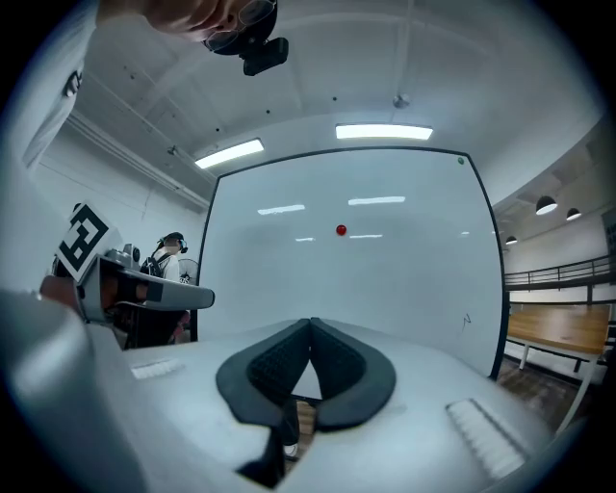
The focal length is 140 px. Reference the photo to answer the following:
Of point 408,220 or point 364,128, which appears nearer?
point 408,220

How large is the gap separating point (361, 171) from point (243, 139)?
2554 millimetres

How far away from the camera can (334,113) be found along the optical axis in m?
1.64

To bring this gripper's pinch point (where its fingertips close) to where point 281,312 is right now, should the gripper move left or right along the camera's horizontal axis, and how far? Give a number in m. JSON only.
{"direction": "left", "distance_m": 0.073}

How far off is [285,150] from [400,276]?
254.3cm

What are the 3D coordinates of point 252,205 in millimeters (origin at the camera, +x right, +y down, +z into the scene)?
(-210, -147, 518)

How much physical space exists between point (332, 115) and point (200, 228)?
137.60 inches

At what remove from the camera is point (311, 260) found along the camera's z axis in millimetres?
422

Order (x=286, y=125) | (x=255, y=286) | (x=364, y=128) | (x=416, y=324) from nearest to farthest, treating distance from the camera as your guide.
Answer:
(x=416, y=324), (x=255, y=286), (x=364, y=128), (x=286, y=125)

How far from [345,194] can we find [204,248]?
58.7 cm

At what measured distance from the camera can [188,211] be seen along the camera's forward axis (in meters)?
2.62

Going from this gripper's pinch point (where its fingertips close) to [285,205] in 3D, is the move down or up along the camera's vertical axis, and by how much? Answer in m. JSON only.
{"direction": "up", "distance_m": 0.186}

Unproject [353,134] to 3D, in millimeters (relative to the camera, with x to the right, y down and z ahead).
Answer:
(513, -1251, 1381)

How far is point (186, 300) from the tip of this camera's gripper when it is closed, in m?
0.13

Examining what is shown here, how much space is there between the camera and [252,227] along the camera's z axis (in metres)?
0.49

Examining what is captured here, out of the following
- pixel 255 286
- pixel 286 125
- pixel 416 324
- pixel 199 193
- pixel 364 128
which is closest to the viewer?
pixel 416 324

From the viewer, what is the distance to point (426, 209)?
0.37 m

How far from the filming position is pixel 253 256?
0.47 meters

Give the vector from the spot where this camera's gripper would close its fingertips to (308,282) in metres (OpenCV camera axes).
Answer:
(0.007, 0.056, 0.303)

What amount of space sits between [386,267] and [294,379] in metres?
0.37

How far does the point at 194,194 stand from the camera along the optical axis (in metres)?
2.38

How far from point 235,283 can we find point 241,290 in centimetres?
3.4

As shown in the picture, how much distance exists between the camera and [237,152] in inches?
63.56

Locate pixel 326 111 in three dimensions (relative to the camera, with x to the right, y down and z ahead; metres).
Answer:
(0.260, -1.901, 1.636)

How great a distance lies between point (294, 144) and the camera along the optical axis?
2081mm

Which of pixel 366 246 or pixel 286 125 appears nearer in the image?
pixel 366 246

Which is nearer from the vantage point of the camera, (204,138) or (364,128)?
(364,128)
